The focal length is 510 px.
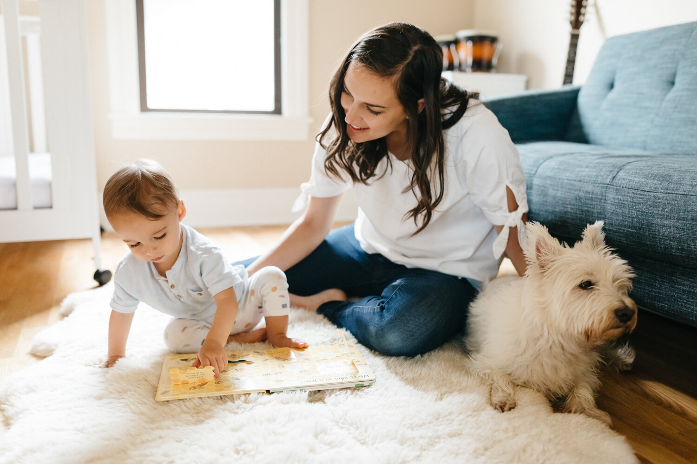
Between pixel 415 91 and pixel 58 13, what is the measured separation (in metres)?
1.25

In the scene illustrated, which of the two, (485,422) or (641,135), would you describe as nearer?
(485,422)

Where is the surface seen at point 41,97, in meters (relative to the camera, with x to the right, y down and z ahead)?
(-1.47, -0.65, 2.42)

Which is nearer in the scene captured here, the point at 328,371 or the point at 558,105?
the point at 328,371

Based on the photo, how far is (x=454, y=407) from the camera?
0.98 m

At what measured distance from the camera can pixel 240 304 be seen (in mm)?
1225

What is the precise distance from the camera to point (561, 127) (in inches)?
83.4

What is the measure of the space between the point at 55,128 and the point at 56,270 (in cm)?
54

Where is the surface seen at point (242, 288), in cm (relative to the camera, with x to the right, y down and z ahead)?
(-26, 14, 122)

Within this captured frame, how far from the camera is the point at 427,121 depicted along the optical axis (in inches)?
45.0

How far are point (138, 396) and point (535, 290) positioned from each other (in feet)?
2.63

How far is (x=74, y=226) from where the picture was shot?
5.74 ft

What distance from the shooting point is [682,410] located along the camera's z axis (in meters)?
1.05

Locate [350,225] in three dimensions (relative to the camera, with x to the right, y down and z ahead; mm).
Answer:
(5, -20, 1643)

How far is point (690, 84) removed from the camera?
5.35 ft

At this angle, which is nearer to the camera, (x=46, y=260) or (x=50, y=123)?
(x=50, y=123)

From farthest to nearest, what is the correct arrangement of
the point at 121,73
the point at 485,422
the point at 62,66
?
the point at 121,73, the point at 62,66, the point at 485,422

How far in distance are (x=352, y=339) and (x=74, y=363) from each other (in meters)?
0.64

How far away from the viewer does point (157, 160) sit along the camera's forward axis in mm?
2635

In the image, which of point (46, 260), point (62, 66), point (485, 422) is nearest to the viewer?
point (485, 422)

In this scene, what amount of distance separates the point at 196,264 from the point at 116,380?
283 mm

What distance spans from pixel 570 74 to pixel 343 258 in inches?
66.1

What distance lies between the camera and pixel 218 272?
42.8 inches
